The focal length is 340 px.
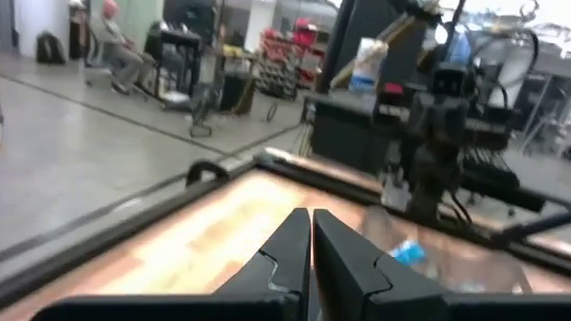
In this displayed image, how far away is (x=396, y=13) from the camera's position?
1224 mm

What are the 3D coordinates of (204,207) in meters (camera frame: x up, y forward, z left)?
(-0.076, 0.550, 0.132)

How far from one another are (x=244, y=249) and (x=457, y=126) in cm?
33.7

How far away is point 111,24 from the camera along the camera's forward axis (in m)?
4.342

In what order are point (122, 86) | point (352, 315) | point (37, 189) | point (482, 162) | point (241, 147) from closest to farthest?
point (352, 315) → point (482, 162) → point (37, 189) → point (241, 147) → point (122, 86)

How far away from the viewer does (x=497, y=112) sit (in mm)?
464

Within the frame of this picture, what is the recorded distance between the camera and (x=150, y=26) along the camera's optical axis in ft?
13.962

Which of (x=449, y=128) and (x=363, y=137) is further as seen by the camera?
(x=363, y=137)

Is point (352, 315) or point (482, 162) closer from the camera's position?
point (352, 315)

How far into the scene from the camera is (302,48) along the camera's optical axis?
478.6cm

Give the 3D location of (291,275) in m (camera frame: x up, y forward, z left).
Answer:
(-0.022, 0.064, -0.001)

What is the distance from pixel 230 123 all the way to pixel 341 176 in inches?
140.17

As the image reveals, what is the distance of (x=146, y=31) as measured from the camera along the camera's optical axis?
4.407 m

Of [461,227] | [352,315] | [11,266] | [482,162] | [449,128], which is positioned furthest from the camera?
[11,266]

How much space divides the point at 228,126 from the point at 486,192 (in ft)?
11.281

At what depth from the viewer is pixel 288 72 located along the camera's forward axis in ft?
16.066

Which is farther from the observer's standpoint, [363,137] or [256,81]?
[256,81]

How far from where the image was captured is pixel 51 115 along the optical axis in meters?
3.162

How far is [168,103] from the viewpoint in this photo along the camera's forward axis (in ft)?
13.585

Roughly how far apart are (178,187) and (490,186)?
6.547 feet

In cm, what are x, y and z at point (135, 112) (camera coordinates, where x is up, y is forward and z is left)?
(53.8, 379.8, 168.6)

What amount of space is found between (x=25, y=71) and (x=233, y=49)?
2788mm

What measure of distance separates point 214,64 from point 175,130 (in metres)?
1.235
